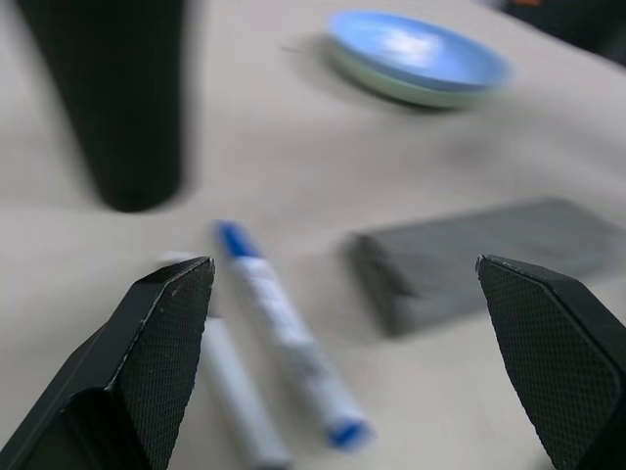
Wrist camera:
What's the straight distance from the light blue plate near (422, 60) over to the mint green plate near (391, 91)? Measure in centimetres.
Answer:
9.9 centimetres
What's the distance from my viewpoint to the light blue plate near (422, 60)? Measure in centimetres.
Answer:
41.2 centimetres
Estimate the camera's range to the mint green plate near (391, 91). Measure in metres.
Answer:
0.347 metres
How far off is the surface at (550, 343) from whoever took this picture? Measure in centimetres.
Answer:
7.1 centimetres
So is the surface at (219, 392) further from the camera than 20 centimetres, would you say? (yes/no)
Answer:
no
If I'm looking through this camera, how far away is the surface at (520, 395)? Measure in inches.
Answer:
3.2 inches
